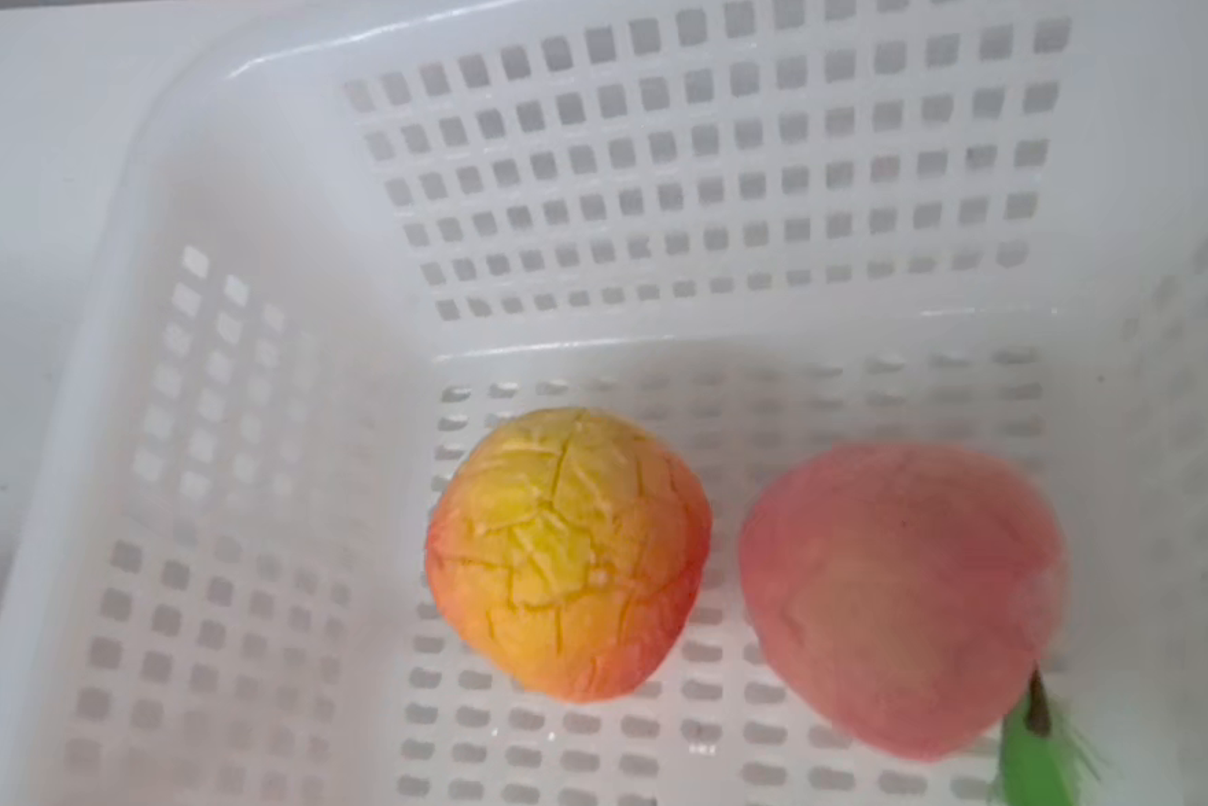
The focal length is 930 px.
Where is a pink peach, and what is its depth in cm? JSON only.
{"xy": [895, 592], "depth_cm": 18.0}
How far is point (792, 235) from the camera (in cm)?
24.1
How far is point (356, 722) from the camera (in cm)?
26.7
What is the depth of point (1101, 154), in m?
0.21
